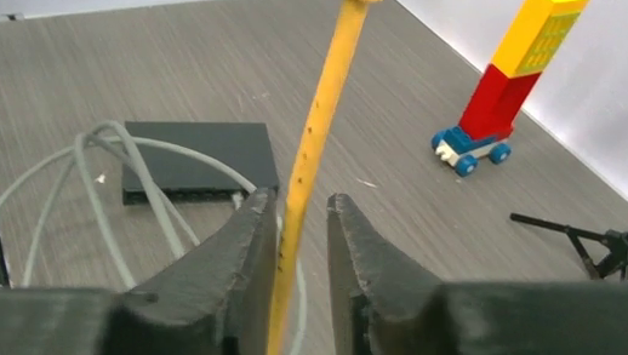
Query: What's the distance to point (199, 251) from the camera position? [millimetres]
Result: 97 millimeters
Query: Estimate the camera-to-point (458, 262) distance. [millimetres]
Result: 564 millimeters
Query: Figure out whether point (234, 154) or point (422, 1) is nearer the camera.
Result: point (234, 154)
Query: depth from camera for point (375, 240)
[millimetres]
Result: 104 millimeters
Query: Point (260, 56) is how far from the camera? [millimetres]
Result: 748 millimeters
